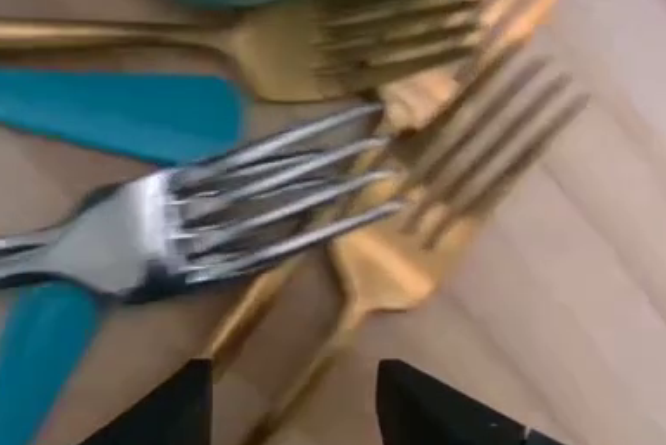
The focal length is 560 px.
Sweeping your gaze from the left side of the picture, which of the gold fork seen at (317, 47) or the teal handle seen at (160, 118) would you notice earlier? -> The teal handle.
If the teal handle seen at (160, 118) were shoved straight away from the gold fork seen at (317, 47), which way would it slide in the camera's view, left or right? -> Left.
